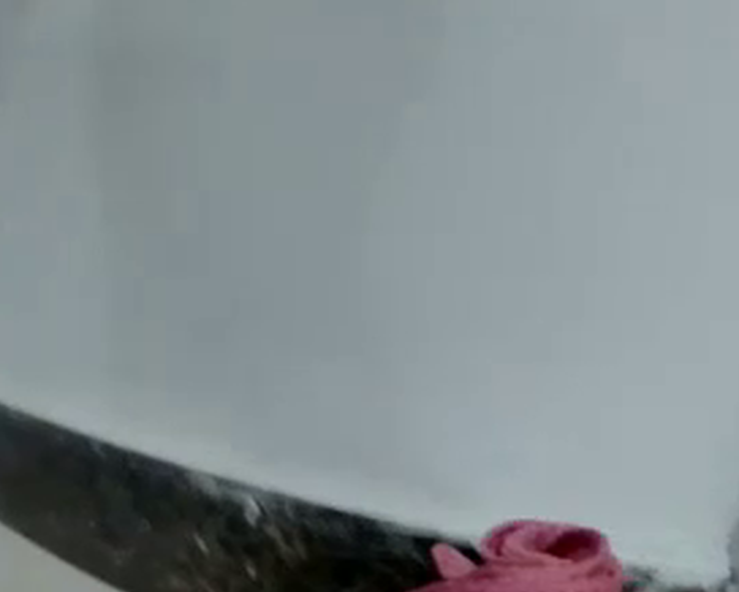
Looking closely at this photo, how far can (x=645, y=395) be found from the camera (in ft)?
0.488

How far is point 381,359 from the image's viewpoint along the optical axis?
19.0 cm

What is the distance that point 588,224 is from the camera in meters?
0.157

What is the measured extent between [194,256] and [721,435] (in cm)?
27.2

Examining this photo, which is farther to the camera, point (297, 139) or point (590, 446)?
point (297, 139)

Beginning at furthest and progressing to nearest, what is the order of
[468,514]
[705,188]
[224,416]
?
[224,416] → [468,514] → [705,188]

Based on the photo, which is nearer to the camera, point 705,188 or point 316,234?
point 705,188

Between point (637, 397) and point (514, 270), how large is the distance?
0.260 feet

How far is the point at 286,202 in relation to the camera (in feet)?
0.660

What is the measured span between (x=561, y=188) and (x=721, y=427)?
13.3 cm

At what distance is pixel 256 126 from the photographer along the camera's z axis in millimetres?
204

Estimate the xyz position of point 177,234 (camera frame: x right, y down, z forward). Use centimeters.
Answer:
(-9.6, -3.3, 22.3)

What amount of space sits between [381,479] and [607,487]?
0.114 meters

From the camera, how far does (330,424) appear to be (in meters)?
0.202

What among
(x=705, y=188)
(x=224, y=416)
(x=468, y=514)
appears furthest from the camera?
(x=224, y=416)

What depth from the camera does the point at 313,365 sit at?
0.663ft

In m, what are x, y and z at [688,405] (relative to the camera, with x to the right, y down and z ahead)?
(0.140, 0.042, 0.141)

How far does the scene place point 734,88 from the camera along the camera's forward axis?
0.433 ft

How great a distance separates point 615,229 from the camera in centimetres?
15.3

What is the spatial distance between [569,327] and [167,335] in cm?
20.3

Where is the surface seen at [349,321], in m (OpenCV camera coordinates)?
(-0.009, 0.011, 0.194)

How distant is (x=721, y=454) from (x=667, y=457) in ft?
0.096

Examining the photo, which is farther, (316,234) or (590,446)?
(316,234)
